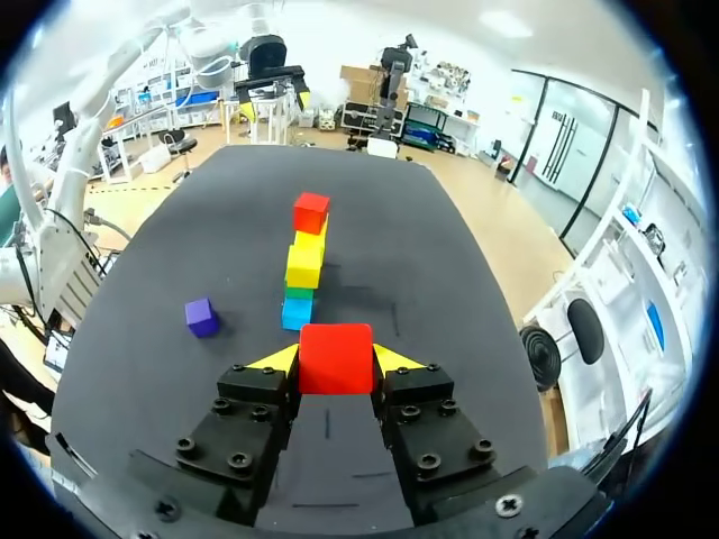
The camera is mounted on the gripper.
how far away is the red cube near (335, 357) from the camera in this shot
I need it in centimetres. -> about 9.6 cm
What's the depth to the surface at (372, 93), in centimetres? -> about 296.2 cm
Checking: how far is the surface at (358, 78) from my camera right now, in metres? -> about 2.922 m
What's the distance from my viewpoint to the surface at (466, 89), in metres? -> about 3.068 m
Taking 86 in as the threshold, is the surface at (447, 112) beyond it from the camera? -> yes
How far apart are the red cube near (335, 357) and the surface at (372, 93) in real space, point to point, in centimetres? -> about 390.8 cm
